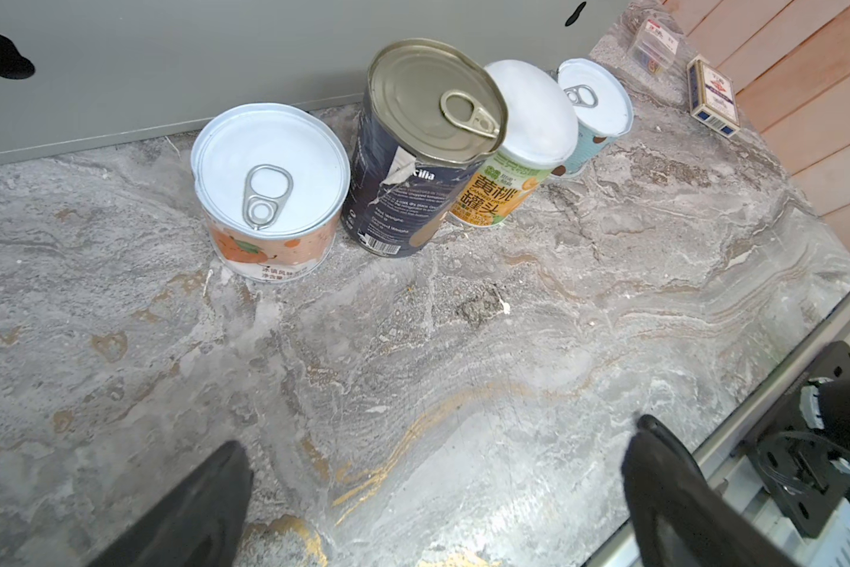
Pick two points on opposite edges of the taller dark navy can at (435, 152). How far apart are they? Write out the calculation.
Physical span ≈ 6.4 cm
Edges: (358, 138), (482, 162)
Apparent span = √((482 − 358)² + (162 − 138)²) = 126 px
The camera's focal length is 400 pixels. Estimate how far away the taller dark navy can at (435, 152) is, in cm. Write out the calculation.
Depth = focal length × physical span ÷ apparent span = 400 × 6.4 ÷ 126 = 20.3 cm
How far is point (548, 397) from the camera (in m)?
0.270
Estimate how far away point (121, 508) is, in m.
0.176
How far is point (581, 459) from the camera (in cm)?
26.0
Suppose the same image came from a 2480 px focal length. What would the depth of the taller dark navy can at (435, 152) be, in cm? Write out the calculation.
Depth = focal length × physical span ÷ apparent span = 2480 × 6.4 ÷ 126 = 126.0 cm
